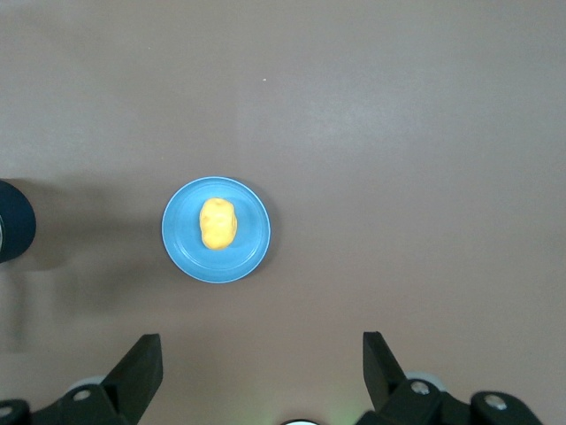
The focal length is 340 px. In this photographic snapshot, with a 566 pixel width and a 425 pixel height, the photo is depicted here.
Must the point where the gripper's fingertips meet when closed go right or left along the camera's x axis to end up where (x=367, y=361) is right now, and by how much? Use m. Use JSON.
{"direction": "right", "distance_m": 0.044}

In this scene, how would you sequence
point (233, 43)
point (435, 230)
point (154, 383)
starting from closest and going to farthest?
point (154, 383) < point (233, 43) < point (435, 230)

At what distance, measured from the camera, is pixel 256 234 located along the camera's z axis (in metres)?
0.638

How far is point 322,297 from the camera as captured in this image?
0.670 m

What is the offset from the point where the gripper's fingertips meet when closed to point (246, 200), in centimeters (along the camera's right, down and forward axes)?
(-6.1, -8.4, 46.6)

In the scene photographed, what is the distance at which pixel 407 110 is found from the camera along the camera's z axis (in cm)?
61.1

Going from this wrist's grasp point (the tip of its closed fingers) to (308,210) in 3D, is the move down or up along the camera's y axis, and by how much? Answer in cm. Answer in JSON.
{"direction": "up", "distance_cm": 6.6}

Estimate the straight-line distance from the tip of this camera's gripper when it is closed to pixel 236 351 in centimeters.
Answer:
57.7

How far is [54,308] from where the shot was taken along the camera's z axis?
68.1 cm

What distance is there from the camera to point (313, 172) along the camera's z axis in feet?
2.069

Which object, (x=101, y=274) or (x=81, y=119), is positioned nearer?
(x=81, y=119)

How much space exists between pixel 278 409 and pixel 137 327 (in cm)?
33.6

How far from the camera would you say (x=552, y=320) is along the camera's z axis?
0.672 metres

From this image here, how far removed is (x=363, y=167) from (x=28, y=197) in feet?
2.080

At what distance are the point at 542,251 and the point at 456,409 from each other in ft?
2.310

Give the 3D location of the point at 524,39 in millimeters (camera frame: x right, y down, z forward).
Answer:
(416, -303, 589)

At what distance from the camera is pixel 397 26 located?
589 mm

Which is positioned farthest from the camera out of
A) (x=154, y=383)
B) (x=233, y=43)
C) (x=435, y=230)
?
(x=435, y=230)

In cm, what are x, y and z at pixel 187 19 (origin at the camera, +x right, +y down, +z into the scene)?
(-16.9, -33.7, 59.1)

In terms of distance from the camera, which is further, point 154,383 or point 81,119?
point 81,119

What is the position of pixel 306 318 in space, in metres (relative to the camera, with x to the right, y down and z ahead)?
(0.042, 0.207, 0.678)

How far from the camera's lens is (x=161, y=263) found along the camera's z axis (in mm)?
662

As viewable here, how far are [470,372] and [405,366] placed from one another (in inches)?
5.32

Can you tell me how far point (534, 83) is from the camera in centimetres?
60.1

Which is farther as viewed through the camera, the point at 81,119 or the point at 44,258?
the point at 44,258

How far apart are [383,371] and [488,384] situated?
29.76 inches

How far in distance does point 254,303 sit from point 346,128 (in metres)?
0.375
